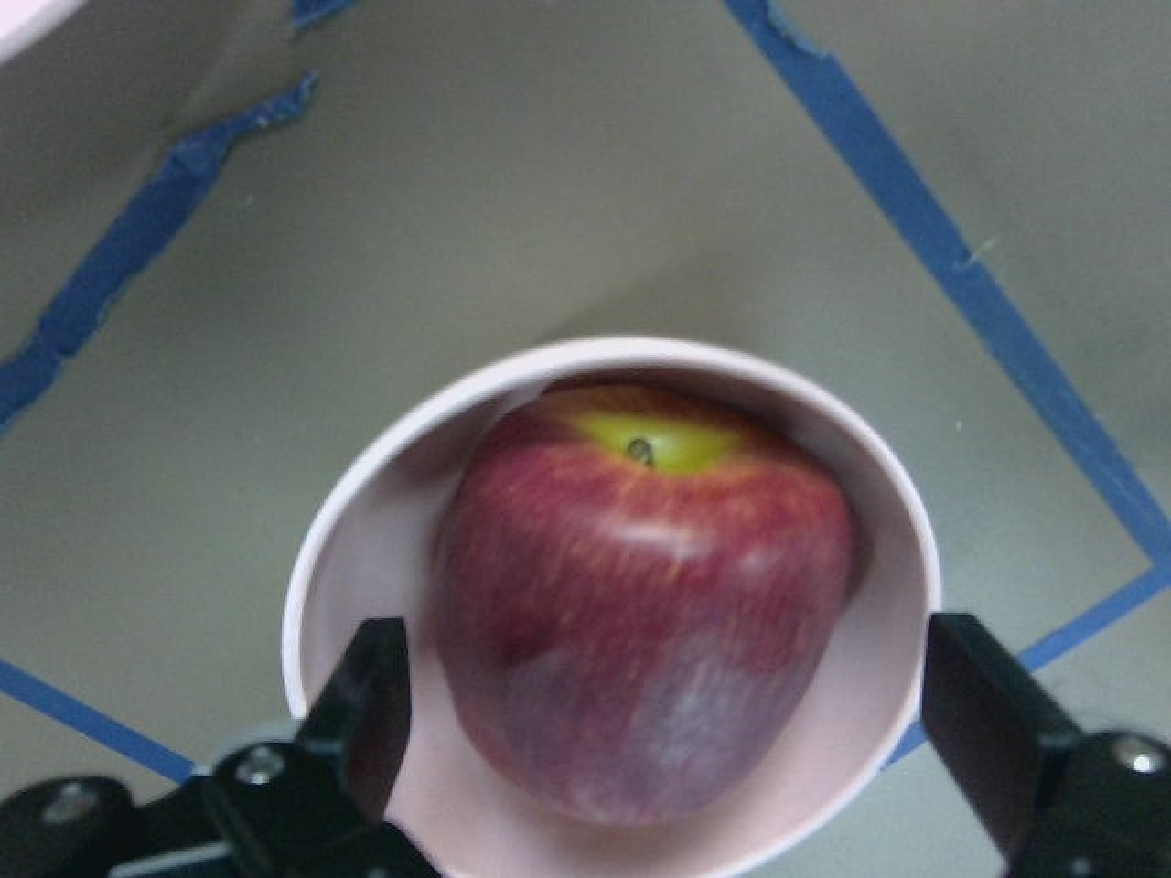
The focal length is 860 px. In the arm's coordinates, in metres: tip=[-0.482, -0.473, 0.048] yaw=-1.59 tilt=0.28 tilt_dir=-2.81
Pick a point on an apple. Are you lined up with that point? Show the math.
Apple: pixel (644, 553)
Where the gripper would land: (662, 643)
Gap right in the image ≈ -0.004 m
Gap up in the image ≈ 0.024 m
Image right, in the arm's axes = (cos(yaw), sin(yaw)) = (cos(-1.59), sin(-1.59)) = (-0.019, -1.000)
Image up, in the arm's axes = (-sin(yaw), cos(yaw)) = (1.000, -0.019)
Move = gap right · image right + gap up · image up = -0.004 · (-0.019, -1.000) + 0.024 · (1.000, -0.019) = (0.024, 0.004) m
Target = tip + move = (-0.482, -0.473) + (0.024, 0.004) = (-0.458, -0.469) m
Length of the move = √(0.024² + 0.004²) = 0.024 m
Lined up (within 0.02 m)? 0.024 ≥ 0.02, so no
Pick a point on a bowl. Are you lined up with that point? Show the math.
Bowl: pixel (363, 562)
Where the gripper would land: (662, 643)
Gap right in the image ≈ -0.058 m
Gap up in the image ≈ 0.007 m
Image right, in the arm's axes = (cos(yaw), sin(yaw)) = (cos(-1.59), sin(-1.59)) = (-0.019, -1.000)
Image up, in the arm's axes = (-sin(yaw), cos(yaw)) = (1.000, -0.019)
Move = gap right · image right + gap up · image up = -0.058 · (-0.019, -1.000) + 0.007 · (1.000, -0.019) = (0.008, 0.058) m
Target = tip + move = (-0.482, -0.473) + (0.008, 0.058) = (-0.474, -0.415) m
Length of the move = √(0.008² + 0.058²) = 0.059 m
Lined up (within 0.02 m)? 0.059 ≥ 0.02, so no
